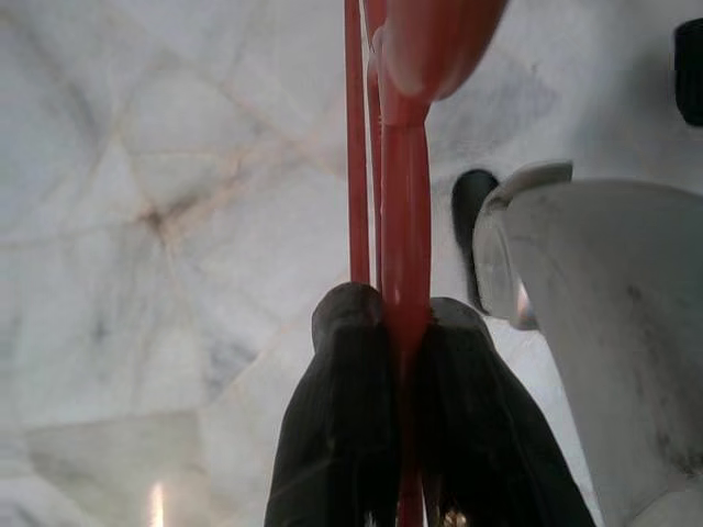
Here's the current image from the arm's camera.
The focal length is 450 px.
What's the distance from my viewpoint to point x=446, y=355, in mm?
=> I'd estimate 71 mm.
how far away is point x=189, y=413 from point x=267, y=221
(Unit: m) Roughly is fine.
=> Estimated: 0.33 m.
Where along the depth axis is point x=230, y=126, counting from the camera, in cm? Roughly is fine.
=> Maybe 62 cm.
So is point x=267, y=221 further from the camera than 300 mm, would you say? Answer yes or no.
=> Yes
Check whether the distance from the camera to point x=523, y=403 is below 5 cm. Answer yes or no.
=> No
